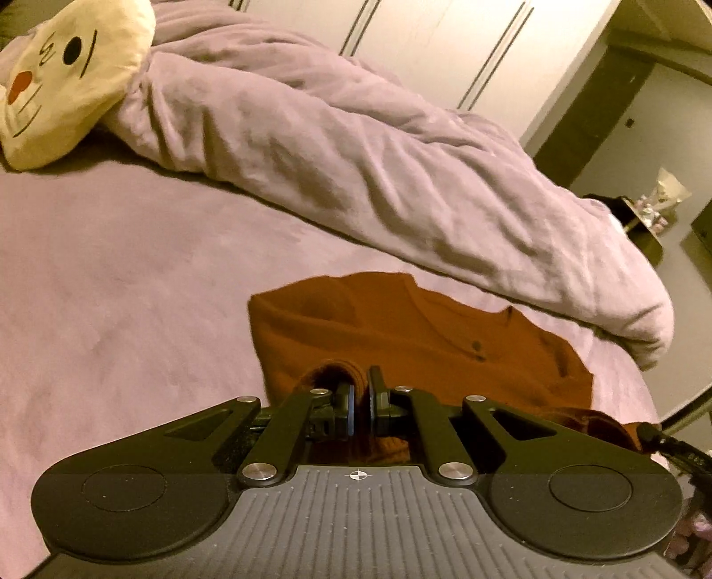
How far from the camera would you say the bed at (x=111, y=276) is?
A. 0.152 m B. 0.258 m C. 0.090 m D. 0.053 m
B
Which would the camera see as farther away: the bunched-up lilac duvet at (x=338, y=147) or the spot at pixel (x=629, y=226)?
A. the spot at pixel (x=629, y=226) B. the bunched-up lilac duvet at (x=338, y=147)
A
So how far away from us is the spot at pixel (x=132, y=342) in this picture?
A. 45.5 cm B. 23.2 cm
B
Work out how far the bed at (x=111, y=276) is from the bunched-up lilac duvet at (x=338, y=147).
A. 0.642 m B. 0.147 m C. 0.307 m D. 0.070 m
C
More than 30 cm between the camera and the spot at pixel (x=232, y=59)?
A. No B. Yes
B
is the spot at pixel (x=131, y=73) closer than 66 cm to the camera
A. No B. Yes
B
